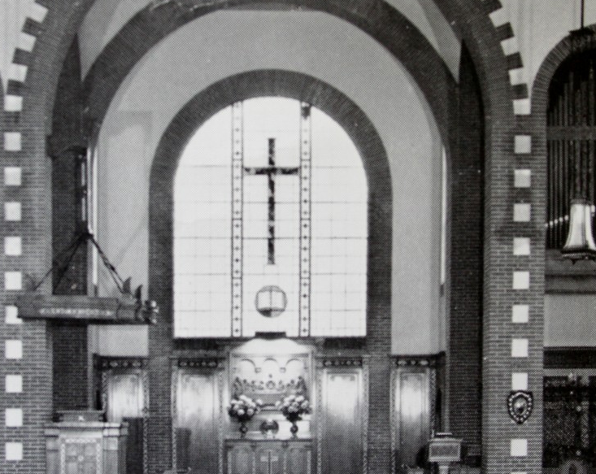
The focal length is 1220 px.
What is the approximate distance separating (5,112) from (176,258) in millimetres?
6834

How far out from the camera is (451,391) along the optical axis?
18.3 m

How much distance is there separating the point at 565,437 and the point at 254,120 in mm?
7594

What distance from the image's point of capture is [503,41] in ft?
51.6

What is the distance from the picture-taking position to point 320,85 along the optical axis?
70.6 ft

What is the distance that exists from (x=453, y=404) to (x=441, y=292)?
294 centimetres

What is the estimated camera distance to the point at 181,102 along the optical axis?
2137cm

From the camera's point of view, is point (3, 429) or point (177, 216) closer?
point (3, 429)

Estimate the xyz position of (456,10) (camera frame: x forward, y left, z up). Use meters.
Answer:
(15.82, -2.05, 2.93)

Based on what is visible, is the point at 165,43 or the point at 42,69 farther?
the point at 165,43

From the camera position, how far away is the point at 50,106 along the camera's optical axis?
615 inches

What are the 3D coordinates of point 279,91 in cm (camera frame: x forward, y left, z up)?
(2155, 33, 257)

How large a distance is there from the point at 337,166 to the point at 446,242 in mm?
2895

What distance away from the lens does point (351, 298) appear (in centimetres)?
2179

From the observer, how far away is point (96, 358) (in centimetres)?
2047

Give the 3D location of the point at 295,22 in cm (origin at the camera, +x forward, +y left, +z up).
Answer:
(2143, 4, 377)

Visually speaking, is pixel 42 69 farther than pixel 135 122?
No

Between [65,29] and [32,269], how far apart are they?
308 cm

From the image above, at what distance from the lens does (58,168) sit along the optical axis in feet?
60.4

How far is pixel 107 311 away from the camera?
49.2 feet

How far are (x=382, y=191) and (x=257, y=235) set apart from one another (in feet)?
7.75
